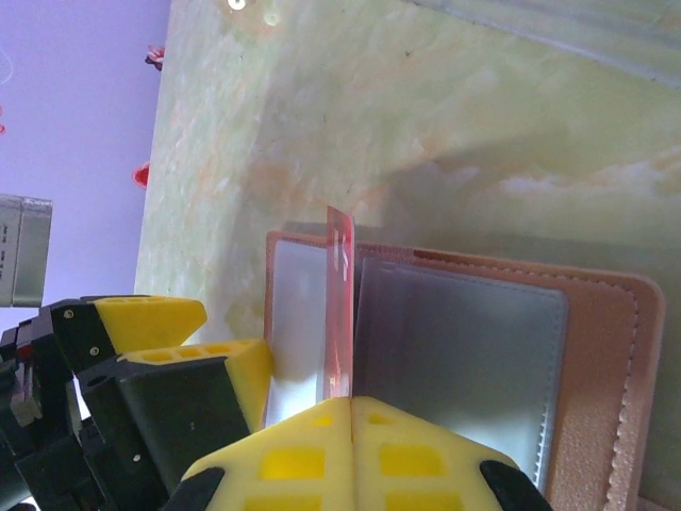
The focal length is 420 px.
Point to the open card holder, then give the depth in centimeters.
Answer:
(469, 351), 10.6 centimeters

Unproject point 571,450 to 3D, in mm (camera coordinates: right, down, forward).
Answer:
(48, 41, 86)

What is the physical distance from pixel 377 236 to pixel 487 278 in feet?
0.170

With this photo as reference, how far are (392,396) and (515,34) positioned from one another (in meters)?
0.109

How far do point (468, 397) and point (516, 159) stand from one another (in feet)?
0.205

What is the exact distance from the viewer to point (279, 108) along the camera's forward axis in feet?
0.747

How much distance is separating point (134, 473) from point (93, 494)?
0.074 ft

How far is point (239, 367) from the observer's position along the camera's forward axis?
16.2 centimetres

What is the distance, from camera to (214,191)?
30.6 cm

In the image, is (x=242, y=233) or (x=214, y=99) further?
(x=214, y=99)

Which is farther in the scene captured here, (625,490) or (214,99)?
(214,99)

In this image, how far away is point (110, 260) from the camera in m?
0.589

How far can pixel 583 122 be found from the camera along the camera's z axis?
94 millimetres

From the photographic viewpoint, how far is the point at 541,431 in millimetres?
90

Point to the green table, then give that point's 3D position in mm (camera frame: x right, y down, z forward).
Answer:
[447,117], at (32, -43, 127)

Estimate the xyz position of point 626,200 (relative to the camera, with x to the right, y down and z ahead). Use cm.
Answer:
(5.9, -1.1, 8.5)

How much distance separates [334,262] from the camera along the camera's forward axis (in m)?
0.152

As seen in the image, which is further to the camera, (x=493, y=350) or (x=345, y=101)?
(x=345, y=101)

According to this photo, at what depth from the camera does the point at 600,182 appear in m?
0.089
